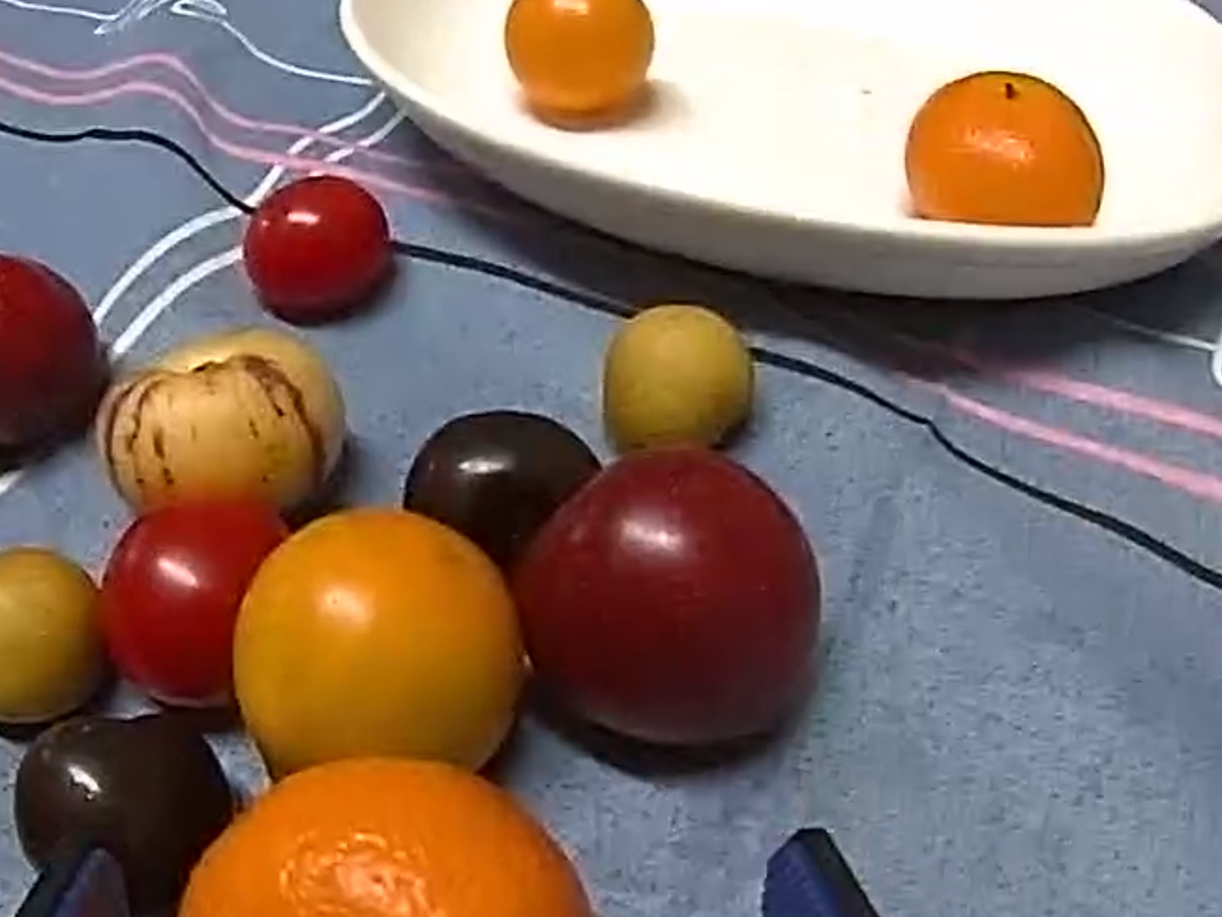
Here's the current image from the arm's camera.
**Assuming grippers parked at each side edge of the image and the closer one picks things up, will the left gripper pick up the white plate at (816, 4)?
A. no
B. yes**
A

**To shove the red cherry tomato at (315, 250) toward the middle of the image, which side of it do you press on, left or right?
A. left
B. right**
A

